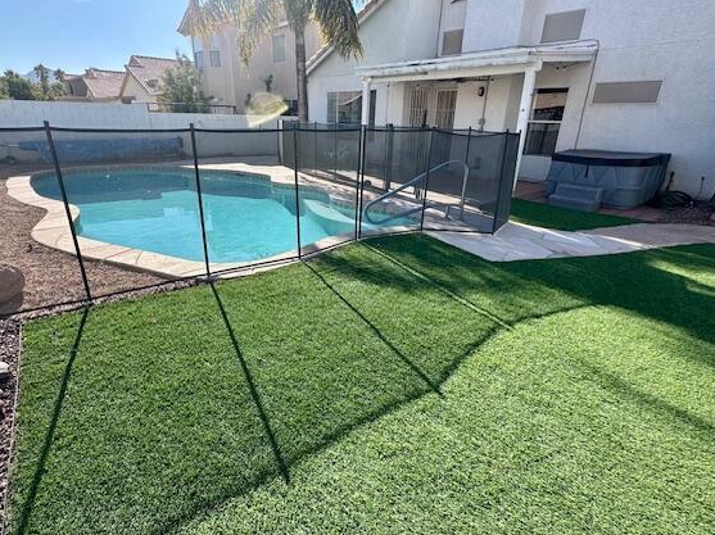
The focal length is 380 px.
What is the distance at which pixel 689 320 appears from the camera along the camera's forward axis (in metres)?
4.10

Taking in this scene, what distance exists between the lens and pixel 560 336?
363 centimetres

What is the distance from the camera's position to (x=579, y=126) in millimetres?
10601

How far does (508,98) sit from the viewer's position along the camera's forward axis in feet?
36.8

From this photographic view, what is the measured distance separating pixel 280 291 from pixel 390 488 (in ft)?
8.70

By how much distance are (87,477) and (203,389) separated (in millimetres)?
837

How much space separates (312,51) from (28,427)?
24.7 m

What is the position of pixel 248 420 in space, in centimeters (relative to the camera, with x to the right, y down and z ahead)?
(-73, 102, 247)

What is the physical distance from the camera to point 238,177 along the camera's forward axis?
12.6 m

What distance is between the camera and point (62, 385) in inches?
105

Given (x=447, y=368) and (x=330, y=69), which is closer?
(x=447, y=368)

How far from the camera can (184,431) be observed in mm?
2346

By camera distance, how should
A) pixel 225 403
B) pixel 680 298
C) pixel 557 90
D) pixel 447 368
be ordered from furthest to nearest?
pixel 557 90
pixel 680 298
pixel 447 368
pixel 225 403

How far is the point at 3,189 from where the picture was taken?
9371 mm

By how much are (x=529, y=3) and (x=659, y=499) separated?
40.6ft

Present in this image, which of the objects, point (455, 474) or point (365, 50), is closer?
point (455, 474)

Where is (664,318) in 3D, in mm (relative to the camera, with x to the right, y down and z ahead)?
(3261, 557, 4108)

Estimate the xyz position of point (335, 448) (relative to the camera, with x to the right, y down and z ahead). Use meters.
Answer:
(-0.14, 1.12, 2.29)

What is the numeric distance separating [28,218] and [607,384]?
9.01 meters

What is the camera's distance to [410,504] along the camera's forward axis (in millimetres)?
1975

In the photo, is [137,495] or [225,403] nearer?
[137,495]

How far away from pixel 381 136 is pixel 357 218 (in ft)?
17.0

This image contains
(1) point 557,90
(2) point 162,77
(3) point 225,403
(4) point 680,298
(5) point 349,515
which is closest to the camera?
(5) point 349,515
